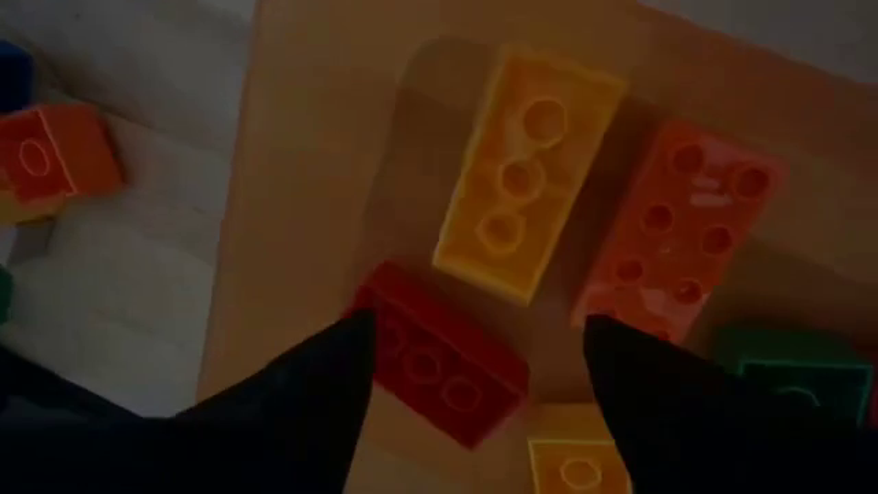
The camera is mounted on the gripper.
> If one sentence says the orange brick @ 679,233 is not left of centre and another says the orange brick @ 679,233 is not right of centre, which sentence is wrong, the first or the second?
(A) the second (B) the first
A
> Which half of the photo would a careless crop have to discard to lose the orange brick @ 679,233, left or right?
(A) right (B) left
A
